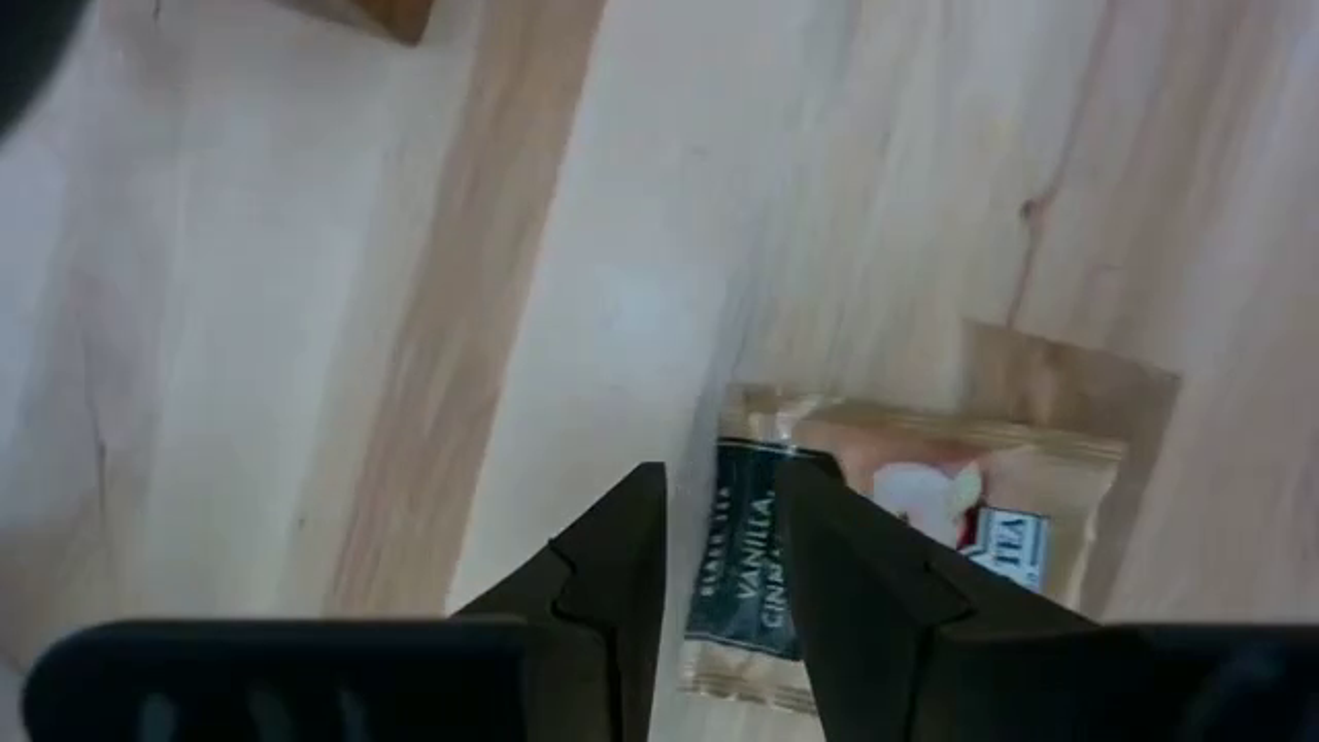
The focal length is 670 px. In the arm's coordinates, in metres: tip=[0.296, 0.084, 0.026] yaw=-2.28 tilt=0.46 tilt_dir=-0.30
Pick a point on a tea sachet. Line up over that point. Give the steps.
Tea sachet: pixel (916, 491)
Going straight down, the gripper lands at: (739, 479)
Error right in the image ≈ 0.034 m
Error up in the image ≈ -0.001 m
Image right, in the arm's axes = (cos(yaw), sin(yaw)) = (cos(-2.28), sin(-2.28)) = (-0.651, -0.759)
Image up, in the arm's axes = (-sin(yaw), cos(yaw)) = (0.759, -0.651)
Move = error right × image right + error up × image up = 0.034 × (-0.651, -0.759) + (-0.001) × (0.759, -0.651) = (-0.023, -0.025) m
Goal = tip + move = (0.296, 0.084) + (-0.023, -0.025) = (0.273, 0.059) m
Length of the move = √((-0.023)² + (-0.025)²) = 0.034 m
Lined up before moving (within 0.02 m)? 0.034 ≥ 0.02, so no
